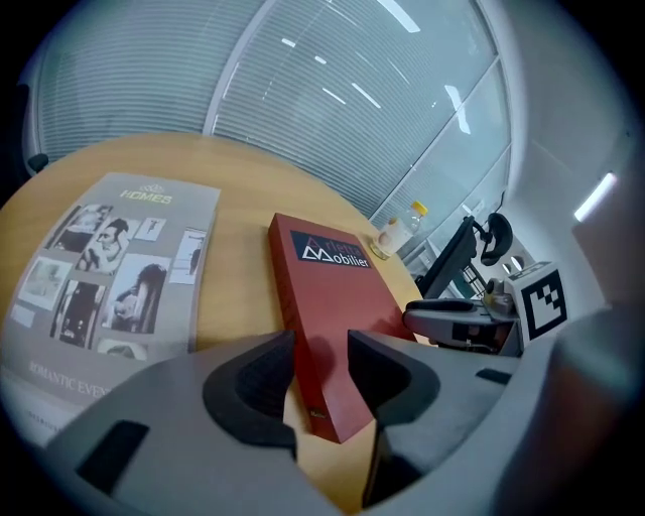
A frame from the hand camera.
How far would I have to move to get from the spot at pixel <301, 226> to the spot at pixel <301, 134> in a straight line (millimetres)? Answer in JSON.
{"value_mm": 618}

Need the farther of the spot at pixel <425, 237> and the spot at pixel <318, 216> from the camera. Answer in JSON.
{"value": "spot at pixel <425, 237>"}

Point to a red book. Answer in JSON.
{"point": [333, 303]}

